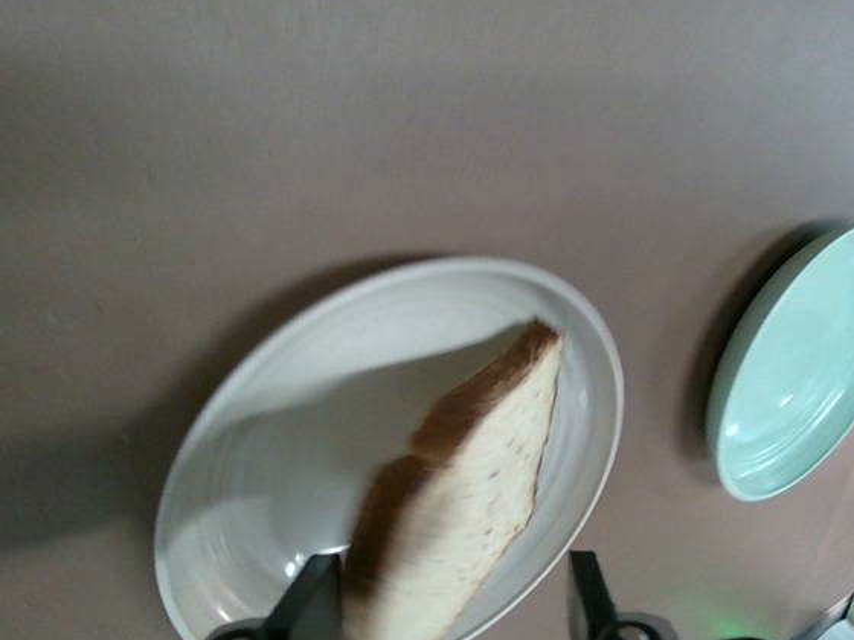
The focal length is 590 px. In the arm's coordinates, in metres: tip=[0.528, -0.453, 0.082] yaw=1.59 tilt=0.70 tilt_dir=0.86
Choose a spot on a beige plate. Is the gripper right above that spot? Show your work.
Beige plate: pixel (292, 442)
Spot straight below the gripper: (444, 563)
Error right in the image ≈ -0.022 m
Error up in the image ≈ 0.002 m
Image right, in the arm's axes = (cos(yaw), sin(yaw)) = (cos(1.59), sin(1.59)) = (-0.019, 1.000)
Image up, in the arm's axes = (-sin(yaw), cos(yaw)) = (-1.000, -0.019)
Move = error right * image right + error up * image up = -0.022 * (-0.019, 1.000) + 0.002 * (-1.000, -0.019) = (-0.002, -0.022) m
New position = tip + move = (0.528, -0.453) + (-0.002, -0.022) = (0.526, -0.475) m
Distance to move = sqrt((-0.002)^2 + (-0.022)^2) = 0.022 m
Lined up (within 0.02 m)? 0.022 >= 0.02, so no
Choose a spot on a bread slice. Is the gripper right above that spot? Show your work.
Bread slice: pixel (465, 505)
Spot straight below the gripper: (444, 563)
Error right in the image ≈ 0.010 m
Error up in the image ≈ 0.013 m
Image right, in the arm's axes = (cos(yaw), sin(yaw)) = (cos(1.59), sin(1.59)) = (-0.019, 1.000)
Image up, in the arm's axes = (-sin(yaw), cos(yaw)) = (-1.000, -0.019)
Move = error right * image right + error up * image up = 0.010 * (-0.019, 1.000) + 0.013 * (-1.000, -0.019) = (-0.013, 0.010) m
New position = tip + move = (0.528, -0.453) + (-0.013, 0.010) = (0.515, -0.443) m
Distance to move = sqrt((-0.013)^2 + 0.010^2) = 0.016 m
Lined up (within 0.02 m)? 0.016 < 0.02, so yes
